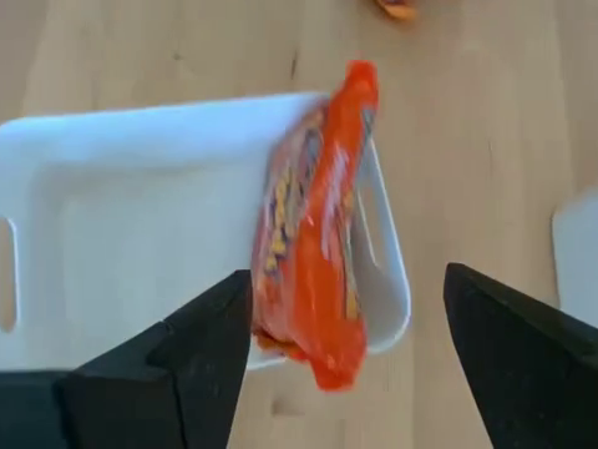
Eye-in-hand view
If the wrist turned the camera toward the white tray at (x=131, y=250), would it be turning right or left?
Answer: left
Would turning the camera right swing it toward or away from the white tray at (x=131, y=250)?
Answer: away from
